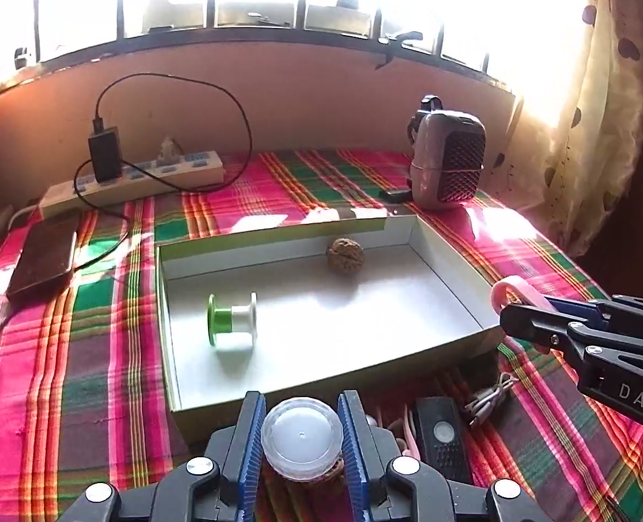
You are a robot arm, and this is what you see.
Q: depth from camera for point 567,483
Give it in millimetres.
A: Somewhere near 145 millimetres.
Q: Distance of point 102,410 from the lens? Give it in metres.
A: Point 102,410 sits about 0.159 metres away.
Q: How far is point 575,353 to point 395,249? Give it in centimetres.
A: About 22.7 centimetres, straight-line.
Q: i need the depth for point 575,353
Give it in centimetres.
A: It's 11.3 centimetres away.
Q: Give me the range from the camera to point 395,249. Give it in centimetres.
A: The depth is 33.1 centimetres.
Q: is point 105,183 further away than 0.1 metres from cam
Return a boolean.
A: true
